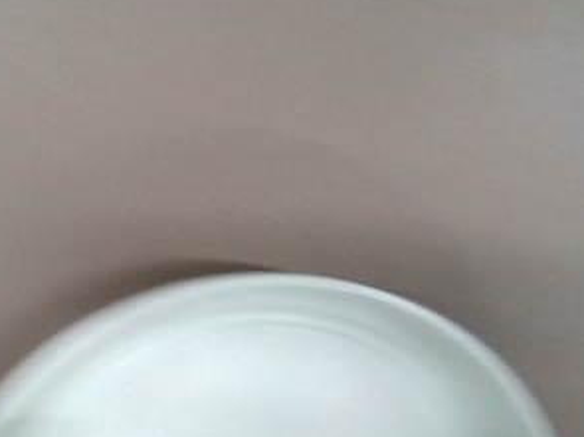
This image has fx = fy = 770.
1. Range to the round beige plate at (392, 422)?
24.7 centimetres.
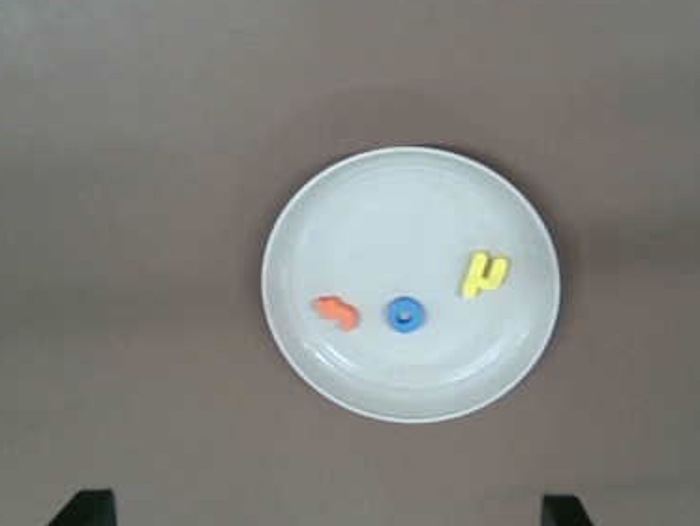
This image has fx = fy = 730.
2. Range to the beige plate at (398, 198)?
48.4 centimetres.
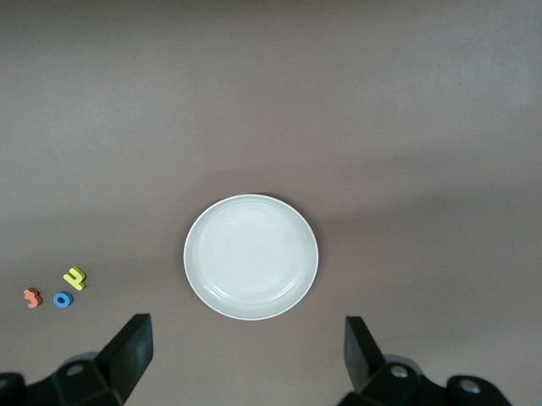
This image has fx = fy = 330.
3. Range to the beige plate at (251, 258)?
50.4 centimetres.
